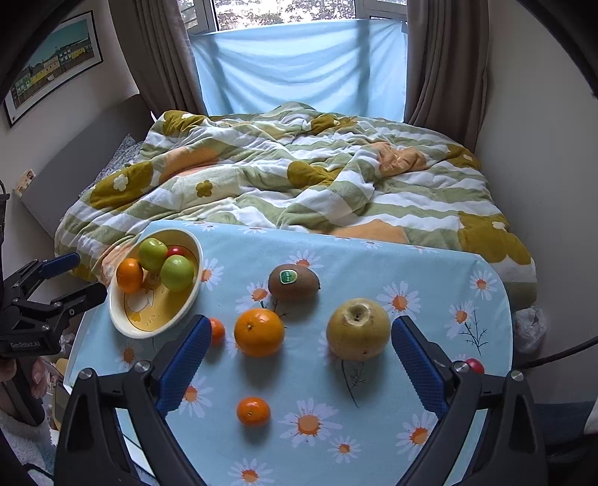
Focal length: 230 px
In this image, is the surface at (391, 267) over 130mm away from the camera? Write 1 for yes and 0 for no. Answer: 1
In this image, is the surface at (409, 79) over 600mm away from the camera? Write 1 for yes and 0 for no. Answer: 1
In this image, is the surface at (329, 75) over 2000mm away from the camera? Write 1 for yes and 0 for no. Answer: 0
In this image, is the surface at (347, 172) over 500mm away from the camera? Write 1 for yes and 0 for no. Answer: 1
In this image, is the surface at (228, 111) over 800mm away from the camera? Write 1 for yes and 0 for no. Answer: 1
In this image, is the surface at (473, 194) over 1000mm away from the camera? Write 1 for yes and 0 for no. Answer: 0
